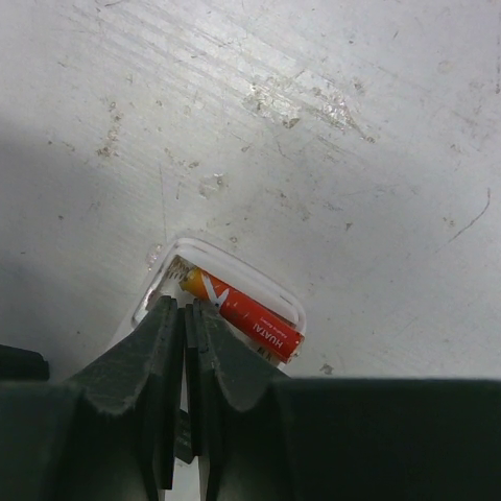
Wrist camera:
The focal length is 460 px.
1. my fingertips and the reddish battery, less than 10 mm apart?
Nope
